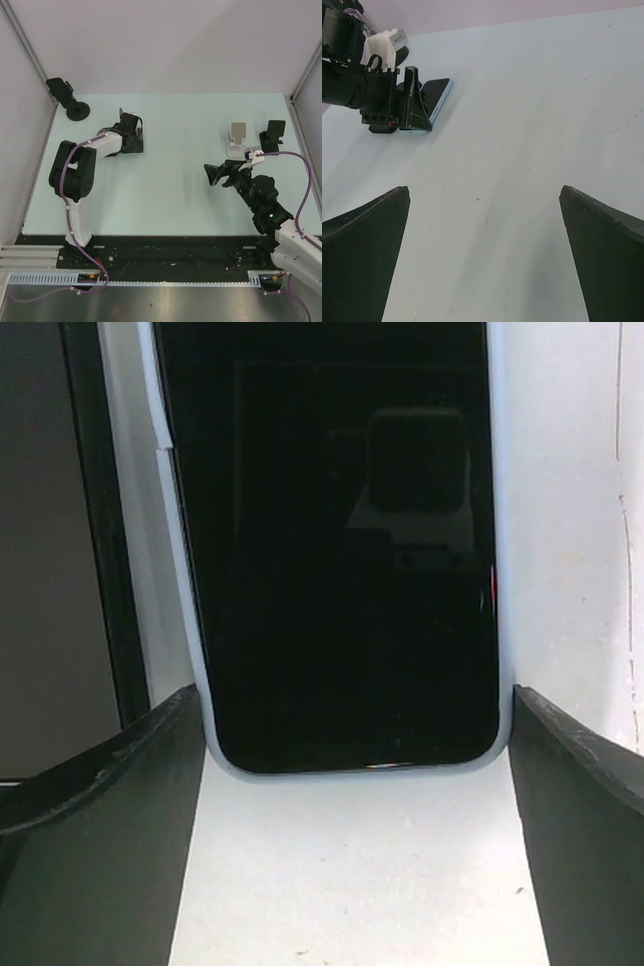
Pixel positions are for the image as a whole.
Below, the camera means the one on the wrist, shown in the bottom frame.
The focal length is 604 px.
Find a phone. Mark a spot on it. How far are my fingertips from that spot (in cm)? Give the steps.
Where the fingertips would meet: pixel (360, 689), depth ~ 14.9 cm
Phone: pixel (332, 521), depth ~ 13.1 cm
Forward = object depth - fingertip depth = 13.1 - 14.9 = -1.8 cm
Right of the fingertips ~ -0.6 cm
Down from the fingertips ~ -3.9 cm
Distance = sqrt(forward**2 + right**2 + down**2) = sqrt((-1.8)**2 + (-0.6)**2 + (-3.9)**2) = 4.3 cm
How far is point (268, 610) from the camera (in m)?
0.136
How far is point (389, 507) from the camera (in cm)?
13.0
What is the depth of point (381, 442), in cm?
12.7
